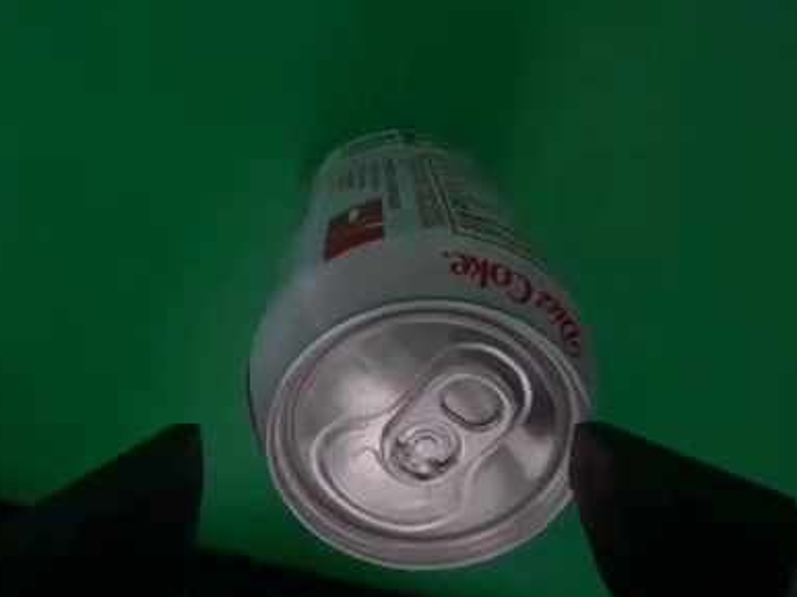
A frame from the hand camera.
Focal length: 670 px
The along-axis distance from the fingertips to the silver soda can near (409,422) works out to 9 millimeters.
